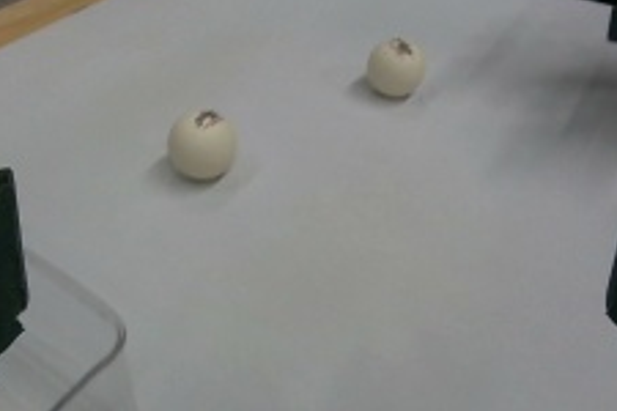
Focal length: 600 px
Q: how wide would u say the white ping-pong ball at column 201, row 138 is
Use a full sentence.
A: In reality, the white ping-pong ball at column 201, row 138 is 3.7 centimeters wide.
